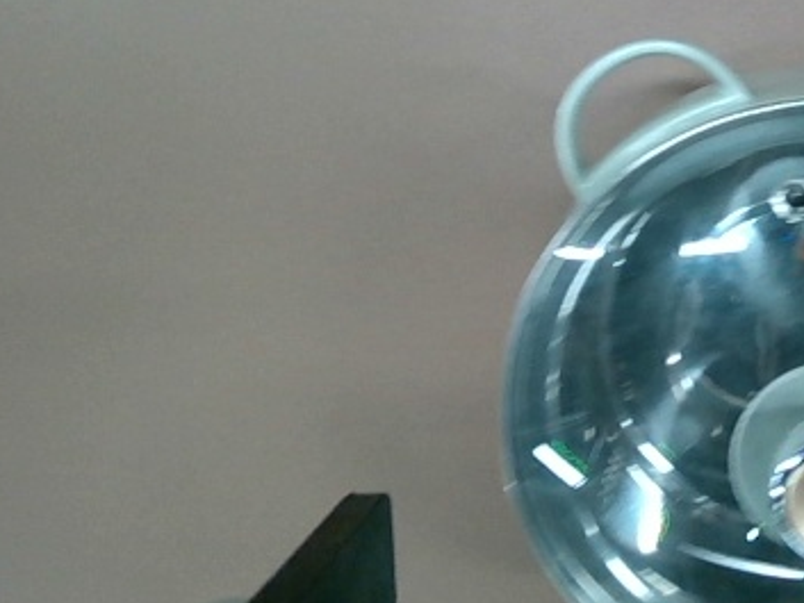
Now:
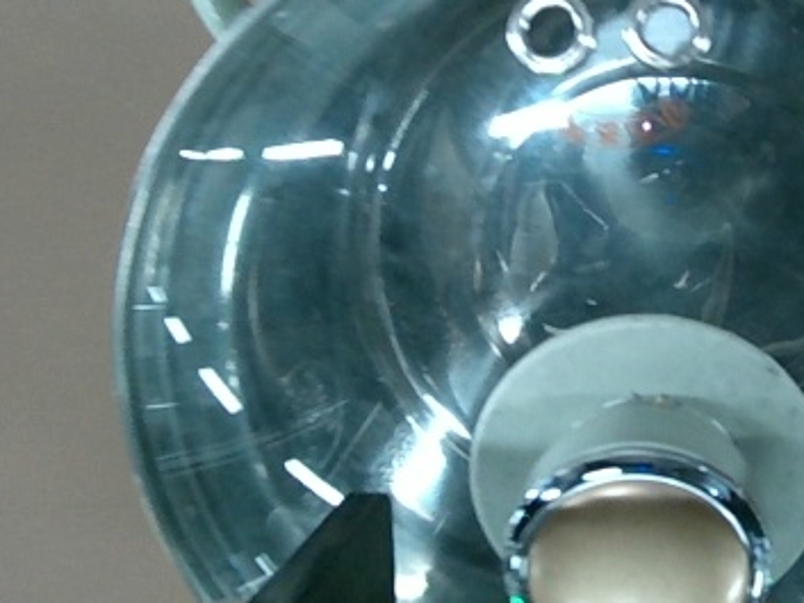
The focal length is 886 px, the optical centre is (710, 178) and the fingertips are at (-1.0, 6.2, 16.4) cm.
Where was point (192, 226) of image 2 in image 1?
[555, 296]
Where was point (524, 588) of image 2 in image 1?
[784, 513]
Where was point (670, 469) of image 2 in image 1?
out of view
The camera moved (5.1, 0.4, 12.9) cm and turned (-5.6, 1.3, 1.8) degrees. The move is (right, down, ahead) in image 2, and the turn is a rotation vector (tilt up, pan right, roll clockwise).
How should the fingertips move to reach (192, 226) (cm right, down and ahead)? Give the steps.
Same point in image 1: (555, 296)
Lens distortion: small
Without the rotation = (555, 296) rotated by (5.6, -1.3, -1.8) degrees = (538, 214)
Parallax in x = 538 − 192 = 346 px
Pixels from centre = 538 − 710 = -172 px
Depth = (focal length × move right − pixels from centre × move ahead) ÷ parallax = (886 × 5.1 − (-172) × 12.9) ÷ 346 = (4518.6 − (-2218.8)) ÷ 346 = 6737.4 ÷ 346 = 19.5 cm
Right of the camera = (x − centre x) × depth ÷ focal length = (192 − 710) × 19.5 ÷ 886 = -11.4 cm
Down from the camera = (y − centre y) × depth ÷ focal length = (226 − 178) × 19.5 ÷ 886 = 1.1 cm
Offset = (right, down, depth) − fingertips = (-11.4, 1.1, 19.5) − (-1.0, 6.2, 16.4) = (-10.4, -5.1, 3.1) cm
Between the fingers? no
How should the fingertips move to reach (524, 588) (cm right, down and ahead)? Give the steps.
Same point in image 1: (784, 513)
Lens distortion: small
Without the rotation = (784, 513) rotated by (5.6, -1.3, -1.8) degrees = (771, 415)
Parallax in x = 771 − 524 = 247 px
Pixels from centre = 771 − 710 = 61 px
Depth = (focal length × move right − pixels from centre × move ahead) ÷ parallax = (886 × 5.1 − 61 × 12.9) ÷ 247 = (4518.6 − 786.9) ÷ 247 = 3731.7 ÷ 247 = 15.1 cm
Right of the camera = (x − centre x) × depth ÷ focal length = (524 − 710) × 15.1 ÷ 886 = -3.2 cm
Down from the camera = (y − centre y) × depth ÷ focal length = (588 − 178) × 15.1 ÷ 886 = 7.0 cm
Offset = (right, down, depth) − fingertips = (-3.2, 7.0, 15.1) − (-1.0, 6.2, 16.4) = (-2.2, 0.8, -1.3) cm
Between the fingers? maybe
